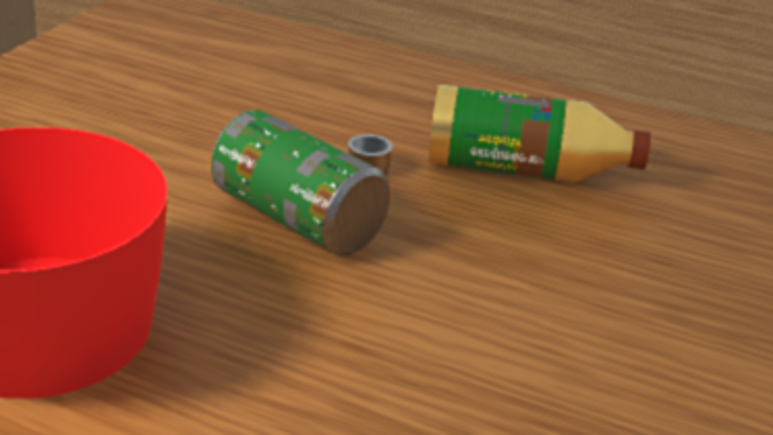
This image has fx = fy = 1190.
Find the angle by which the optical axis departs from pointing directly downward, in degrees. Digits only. 59
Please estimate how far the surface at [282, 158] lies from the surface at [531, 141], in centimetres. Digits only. 20.2
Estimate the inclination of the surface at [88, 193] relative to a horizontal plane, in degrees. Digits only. 82
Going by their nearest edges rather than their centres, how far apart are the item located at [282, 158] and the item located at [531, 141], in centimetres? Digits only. 8.8
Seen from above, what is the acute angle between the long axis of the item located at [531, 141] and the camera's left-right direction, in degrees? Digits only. 8
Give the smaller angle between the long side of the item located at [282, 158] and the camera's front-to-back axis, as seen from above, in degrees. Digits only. 51
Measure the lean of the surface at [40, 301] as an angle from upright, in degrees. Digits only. 6
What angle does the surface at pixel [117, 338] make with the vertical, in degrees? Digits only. 9
